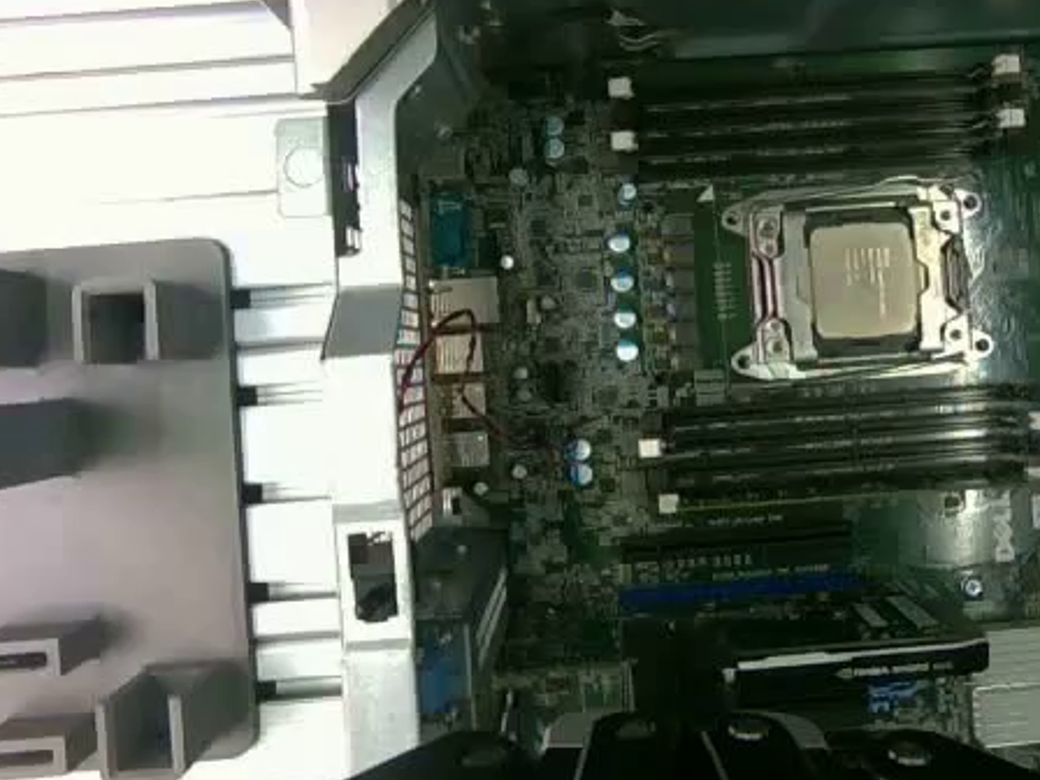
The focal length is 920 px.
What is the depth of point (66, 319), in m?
0.36
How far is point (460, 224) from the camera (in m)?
0.35
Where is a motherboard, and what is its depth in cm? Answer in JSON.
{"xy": [822, 360], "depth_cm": 35.4}
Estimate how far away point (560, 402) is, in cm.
35.4
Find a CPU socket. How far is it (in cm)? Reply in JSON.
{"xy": [860, 270], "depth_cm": 35.2}
